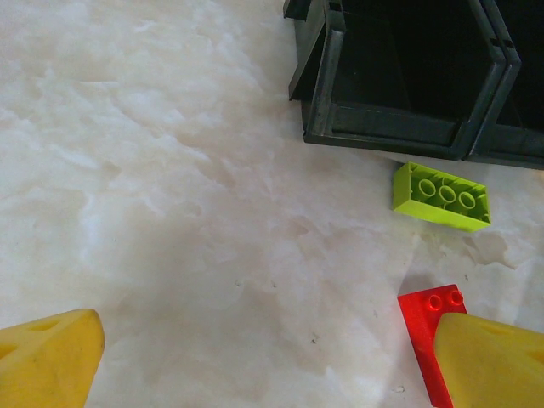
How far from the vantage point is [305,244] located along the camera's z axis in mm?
213

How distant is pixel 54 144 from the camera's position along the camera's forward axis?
0.20 meters

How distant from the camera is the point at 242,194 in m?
0.22

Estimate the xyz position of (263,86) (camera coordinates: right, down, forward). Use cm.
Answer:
(-0.3, -9.2, 25.6)

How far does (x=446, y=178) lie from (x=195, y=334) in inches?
7.83

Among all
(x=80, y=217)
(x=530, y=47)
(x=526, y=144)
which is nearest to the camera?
(x=80, y=217)

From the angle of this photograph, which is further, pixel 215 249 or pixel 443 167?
pixel 443 167

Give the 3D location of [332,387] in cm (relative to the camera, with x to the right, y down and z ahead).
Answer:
(3.7, 9.9, 18.2)

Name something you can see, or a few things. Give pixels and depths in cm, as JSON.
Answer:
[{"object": "green brick", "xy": [440, 196], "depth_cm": 22.8}, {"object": "red brick", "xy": [425, 323], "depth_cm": 19.1}, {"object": "black containers", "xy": [391, 85], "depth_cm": 28.9}]

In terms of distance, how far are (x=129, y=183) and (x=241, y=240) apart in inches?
2.99

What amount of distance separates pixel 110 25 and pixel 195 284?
0.659ft

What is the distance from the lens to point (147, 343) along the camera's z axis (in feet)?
0.56

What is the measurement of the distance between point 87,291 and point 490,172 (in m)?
0.31

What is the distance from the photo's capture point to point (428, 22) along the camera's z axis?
0.27 meters

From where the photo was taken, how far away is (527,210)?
0.27m

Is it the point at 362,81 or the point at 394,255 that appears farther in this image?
the point at 362,81

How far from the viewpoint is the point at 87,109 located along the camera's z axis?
213mm

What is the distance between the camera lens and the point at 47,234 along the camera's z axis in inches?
7.01
